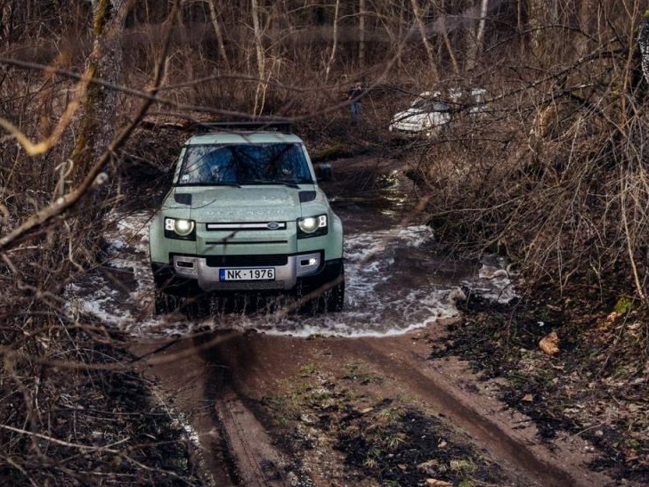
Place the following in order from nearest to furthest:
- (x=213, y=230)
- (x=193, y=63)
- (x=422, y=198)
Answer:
(x=213, y=230) → (x=422, y=198) → (x=193, y=63)

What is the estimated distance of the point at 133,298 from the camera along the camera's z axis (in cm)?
806

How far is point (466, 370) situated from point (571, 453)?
4.91ft

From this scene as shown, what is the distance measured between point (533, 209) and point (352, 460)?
3.59m

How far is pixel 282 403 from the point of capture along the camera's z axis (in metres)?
5.57

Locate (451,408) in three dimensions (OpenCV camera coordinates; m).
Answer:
(0.96, 1.24, 5.48)

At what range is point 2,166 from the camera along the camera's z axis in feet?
14.3

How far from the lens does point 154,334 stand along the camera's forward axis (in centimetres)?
704

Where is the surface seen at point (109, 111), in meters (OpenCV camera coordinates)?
(-2.54, -1.56, 8.57)

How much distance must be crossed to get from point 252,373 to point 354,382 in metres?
0.88

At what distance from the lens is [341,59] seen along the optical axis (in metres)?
25.7

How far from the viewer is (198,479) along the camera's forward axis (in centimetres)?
446

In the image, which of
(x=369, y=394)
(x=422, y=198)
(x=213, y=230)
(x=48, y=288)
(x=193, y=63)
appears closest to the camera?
(x=48, y=288)

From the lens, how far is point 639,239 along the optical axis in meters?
5.95

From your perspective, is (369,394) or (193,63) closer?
(369,394)

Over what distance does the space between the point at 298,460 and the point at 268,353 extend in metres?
1.93

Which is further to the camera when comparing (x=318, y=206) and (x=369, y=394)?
(x=318, y=206)

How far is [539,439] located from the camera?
4.99 metres

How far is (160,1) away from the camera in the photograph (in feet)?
55.9

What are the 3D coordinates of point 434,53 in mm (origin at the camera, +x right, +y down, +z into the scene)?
(1951, -3378, 12848)

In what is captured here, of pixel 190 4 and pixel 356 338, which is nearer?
pixel 356 338

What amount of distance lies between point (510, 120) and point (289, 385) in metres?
3.97

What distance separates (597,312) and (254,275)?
130 inches
